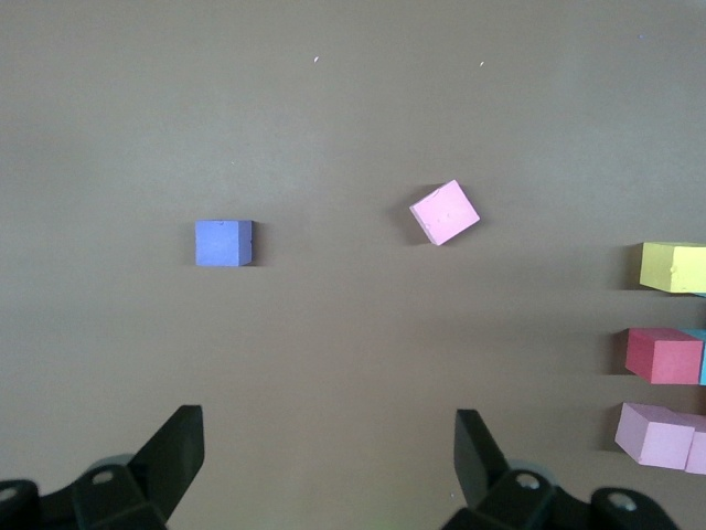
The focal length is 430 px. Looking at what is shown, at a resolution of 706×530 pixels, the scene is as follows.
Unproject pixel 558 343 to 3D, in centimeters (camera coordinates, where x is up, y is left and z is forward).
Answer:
(-10.7, -29.1, 61.2)

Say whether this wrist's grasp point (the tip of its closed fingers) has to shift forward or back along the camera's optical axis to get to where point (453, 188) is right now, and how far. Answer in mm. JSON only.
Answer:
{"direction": "forward", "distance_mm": 367}

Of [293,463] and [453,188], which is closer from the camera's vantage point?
[453,188]

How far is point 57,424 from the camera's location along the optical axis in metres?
0.673

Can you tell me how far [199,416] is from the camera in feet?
0.505

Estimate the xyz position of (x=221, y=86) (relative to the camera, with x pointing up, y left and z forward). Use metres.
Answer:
(0.252, 0.186, 0.585)

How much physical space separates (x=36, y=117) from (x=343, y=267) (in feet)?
1.598

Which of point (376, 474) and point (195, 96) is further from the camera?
point (376, 474)

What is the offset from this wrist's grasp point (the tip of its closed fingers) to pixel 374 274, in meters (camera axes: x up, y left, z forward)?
(0.056, -0.036, 0.447)

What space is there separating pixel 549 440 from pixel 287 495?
0.412m

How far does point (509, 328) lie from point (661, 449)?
249 millimetres

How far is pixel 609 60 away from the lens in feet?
1.820

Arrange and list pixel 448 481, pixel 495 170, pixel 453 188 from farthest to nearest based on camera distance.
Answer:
pixel 448 481 → pixel 495 170 → pixel 453 188

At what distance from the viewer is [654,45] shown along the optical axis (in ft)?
1.803

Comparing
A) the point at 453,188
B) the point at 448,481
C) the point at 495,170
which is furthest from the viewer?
the point at 448,481

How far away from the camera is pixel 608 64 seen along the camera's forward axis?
556mm

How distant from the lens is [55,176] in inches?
24.23

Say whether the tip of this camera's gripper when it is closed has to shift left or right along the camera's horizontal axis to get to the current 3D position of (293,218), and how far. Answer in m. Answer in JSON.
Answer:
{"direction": "left", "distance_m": 0.078}

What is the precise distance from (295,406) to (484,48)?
1.876 ft

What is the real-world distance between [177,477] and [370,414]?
54.0cm

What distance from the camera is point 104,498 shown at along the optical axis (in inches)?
3.74

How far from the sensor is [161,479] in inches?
4.72

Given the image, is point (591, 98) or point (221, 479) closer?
point (591, 98)

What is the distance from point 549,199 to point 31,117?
740mm

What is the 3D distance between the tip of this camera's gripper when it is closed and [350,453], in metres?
0.536

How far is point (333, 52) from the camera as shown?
57.1cm

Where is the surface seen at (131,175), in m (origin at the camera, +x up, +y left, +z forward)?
(0.136, 0.322, 0.609)
